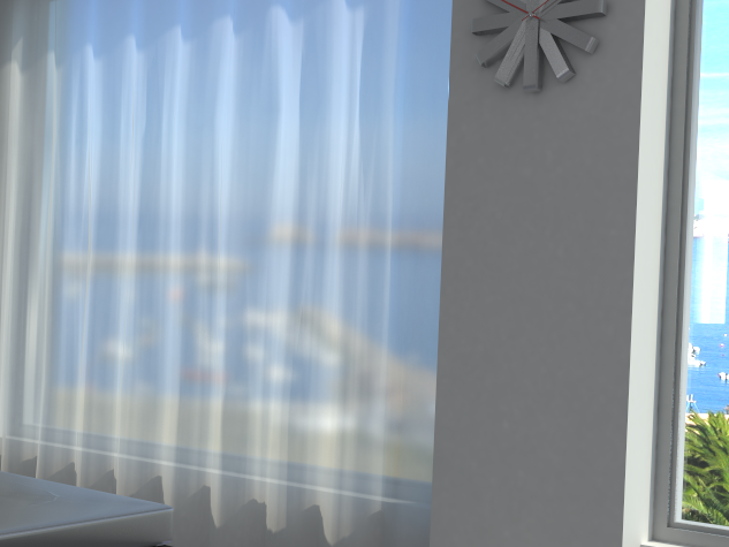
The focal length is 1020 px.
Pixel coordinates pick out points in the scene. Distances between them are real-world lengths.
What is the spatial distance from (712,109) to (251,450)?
233cm

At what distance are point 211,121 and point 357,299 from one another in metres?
1.22

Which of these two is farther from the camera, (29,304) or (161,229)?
(29,304)

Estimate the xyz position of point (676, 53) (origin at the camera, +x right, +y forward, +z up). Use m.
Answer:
(1.07, 3.50, 0.75)

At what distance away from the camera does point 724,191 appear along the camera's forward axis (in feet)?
11.1

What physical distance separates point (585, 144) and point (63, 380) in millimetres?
3036

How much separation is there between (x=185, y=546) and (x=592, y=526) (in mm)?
2058

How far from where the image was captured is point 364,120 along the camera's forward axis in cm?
406

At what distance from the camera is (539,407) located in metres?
3.45

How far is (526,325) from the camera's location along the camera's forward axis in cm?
350

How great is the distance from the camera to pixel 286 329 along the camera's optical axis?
4.24 metres

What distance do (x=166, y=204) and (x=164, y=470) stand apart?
1.24m

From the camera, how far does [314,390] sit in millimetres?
4209

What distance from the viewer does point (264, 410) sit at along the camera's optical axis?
4.35m

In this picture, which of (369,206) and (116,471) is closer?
(369,206)

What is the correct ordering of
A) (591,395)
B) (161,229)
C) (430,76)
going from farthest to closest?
(161,229)
(430,76)
(591,395)

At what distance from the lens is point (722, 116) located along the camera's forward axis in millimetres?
3411

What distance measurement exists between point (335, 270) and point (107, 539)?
2.75m

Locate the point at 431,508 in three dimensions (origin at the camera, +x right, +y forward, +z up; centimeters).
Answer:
(24, 369, -86)

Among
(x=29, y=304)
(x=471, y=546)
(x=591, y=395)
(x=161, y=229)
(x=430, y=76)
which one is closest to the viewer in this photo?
(x=591, y=395)

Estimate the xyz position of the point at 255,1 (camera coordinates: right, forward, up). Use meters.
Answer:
(-0.47, 4.51, 1.17)

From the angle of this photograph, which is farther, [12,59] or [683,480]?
[12,59]

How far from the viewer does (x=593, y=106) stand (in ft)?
11.2
